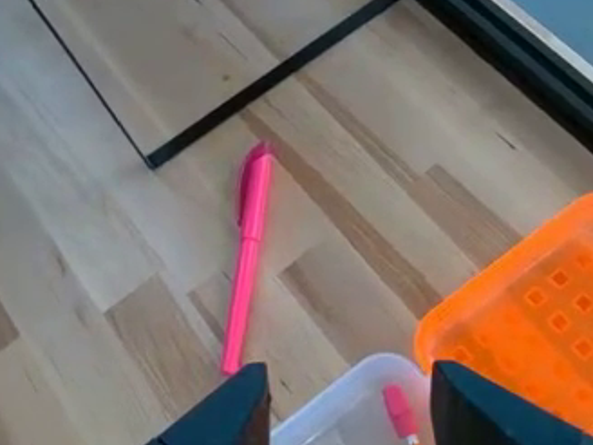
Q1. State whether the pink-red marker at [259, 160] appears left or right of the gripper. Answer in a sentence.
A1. Aligning the TCP with the pink-red marker at [259, 160] requires a shift to the left.

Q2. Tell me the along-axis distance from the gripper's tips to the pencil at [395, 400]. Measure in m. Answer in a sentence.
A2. The forward distance from the fingertips along the gripper's axis to the pencil at [395, 400] is 0.161 m.

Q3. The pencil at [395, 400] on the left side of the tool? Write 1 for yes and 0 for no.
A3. 0

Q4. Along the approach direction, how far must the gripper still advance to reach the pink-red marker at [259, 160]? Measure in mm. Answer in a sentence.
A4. The axial distance from the jaws to the pink-red marker at [259, 160] is 254 mm.

